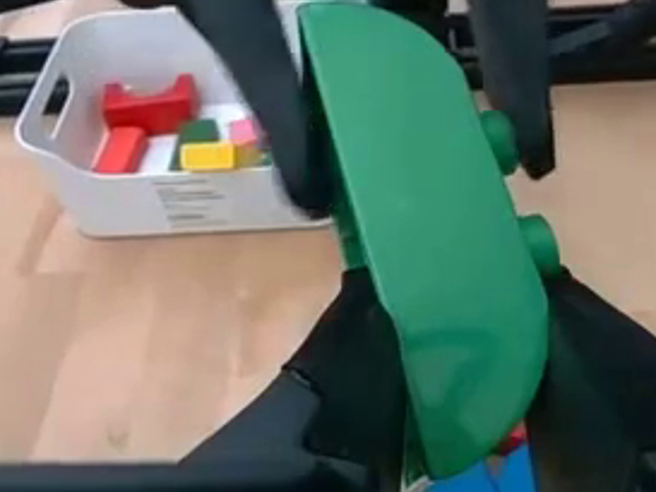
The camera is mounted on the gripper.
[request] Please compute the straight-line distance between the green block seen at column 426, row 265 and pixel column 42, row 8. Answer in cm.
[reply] approximately 70.0 cm
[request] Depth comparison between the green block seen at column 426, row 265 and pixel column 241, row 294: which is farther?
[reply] pixel column 241, row 294
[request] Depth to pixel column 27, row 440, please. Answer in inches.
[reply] approximately 16.2 in
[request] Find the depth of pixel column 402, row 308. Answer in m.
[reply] approximately 0.090 m
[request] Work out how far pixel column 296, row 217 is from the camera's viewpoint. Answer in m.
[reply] approximately 0.479 m
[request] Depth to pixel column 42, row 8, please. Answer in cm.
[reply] approximately 70.1 cm
